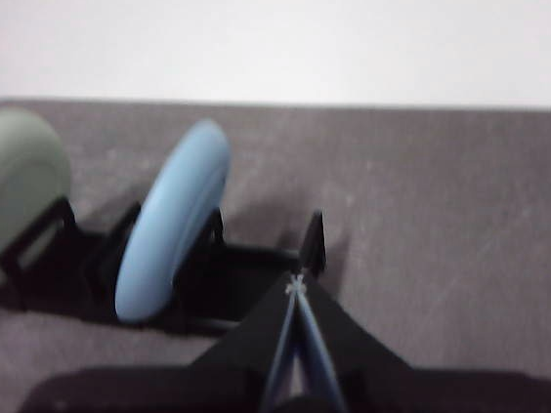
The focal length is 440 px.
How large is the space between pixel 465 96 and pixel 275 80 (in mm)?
336

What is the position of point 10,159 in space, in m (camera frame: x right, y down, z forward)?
(-0.252, -0.045, 0.434)

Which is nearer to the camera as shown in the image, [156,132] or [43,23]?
[156,132]

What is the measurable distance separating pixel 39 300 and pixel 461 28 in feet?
2.26

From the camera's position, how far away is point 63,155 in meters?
0.51

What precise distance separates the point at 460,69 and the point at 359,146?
0.738ft

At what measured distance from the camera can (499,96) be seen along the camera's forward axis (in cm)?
72.5

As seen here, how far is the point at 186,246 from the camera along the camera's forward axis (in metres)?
0.39

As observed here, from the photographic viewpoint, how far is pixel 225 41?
79.1 cm

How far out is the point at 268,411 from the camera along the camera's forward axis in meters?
0.08

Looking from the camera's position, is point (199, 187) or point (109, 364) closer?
point (199, 187)

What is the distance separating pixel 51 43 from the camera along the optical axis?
34.90 inches

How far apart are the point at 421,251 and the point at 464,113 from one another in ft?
1.14

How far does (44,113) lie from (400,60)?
2.271 ft

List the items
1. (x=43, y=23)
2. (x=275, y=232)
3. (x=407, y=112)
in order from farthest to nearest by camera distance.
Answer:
(x=43, y=23)
(x=407, y=112)
(x=275, y=232)

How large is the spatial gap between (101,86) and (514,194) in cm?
79.3

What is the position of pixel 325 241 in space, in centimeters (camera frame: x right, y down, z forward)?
(6.0, 4.2, 52.3)

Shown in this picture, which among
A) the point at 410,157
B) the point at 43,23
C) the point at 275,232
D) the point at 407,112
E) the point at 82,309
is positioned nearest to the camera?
the point at 82,309

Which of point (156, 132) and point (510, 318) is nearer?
point (510, 318)

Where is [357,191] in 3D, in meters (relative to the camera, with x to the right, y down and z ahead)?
(0.111, -0.020, 0.591)

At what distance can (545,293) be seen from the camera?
42.7 centimetres

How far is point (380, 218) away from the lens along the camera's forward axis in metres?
0.54

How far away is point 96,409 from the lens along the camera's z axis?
0.177 ft
